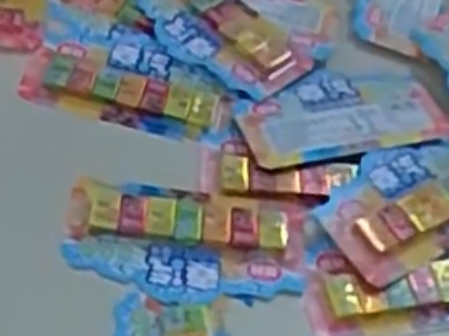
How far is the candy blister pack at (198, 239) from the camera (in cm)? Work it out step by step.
Edges: (60, 244), (303, 273)
True span ~ 14.9 cm
Span in pixels = sqrt((303 - 60)**2 + (273 - 244)**2) = 245 px
Focal length ~ 950 px
Distance from the camera = focal length * true span / span in pixels = 950 * 14.9 / 245 = 57.8 cm
